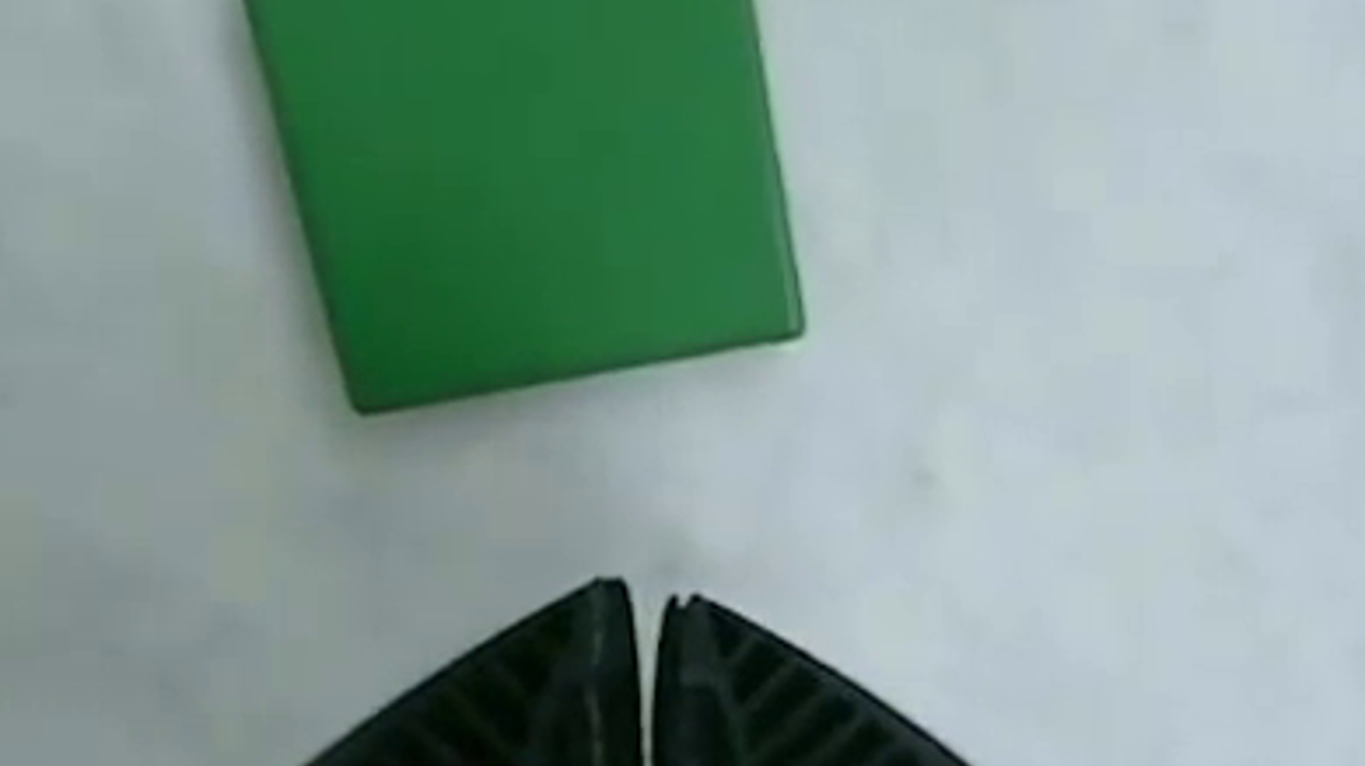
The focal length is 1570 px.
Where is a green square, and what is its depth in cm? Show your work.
Position in the image: (523, 127)
Edge pixels: (288, 176), (767, 90)
Size in pixels = √((767 - 288)² + (176 - 90)²) = 487 px
Actual size ≈ 3.5 cm
Depth = focal length × actual size / size in pixels = 1570 × 3.5 / 487 = 11.3 cm
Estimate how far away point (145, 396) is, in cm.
12.9
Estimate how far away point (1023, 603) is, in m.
0.136
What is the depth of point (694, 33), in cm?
11.1
